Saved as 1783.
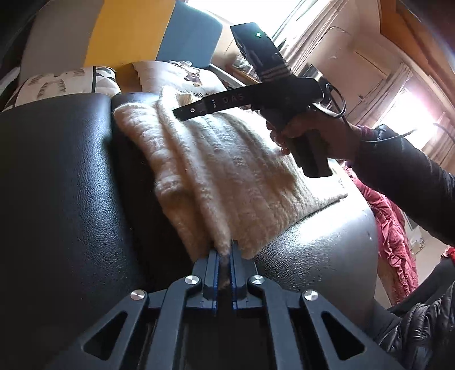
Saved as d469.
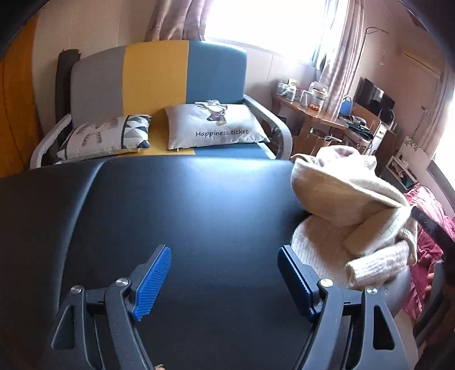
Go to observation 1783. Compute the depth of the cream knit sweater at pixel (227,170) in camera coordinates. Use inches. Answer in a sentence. The cream knit sweater at pixel (227,170) appears at a camera distance of 6.2 inches.
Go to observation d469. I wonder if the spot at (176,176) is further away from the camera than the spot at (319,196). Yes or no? Yes
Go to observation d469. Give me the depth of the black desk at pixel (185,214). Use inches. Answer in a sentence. Relative to the camera, the black desk at pixel (185,214) sits at a depth of 12.6 inches.
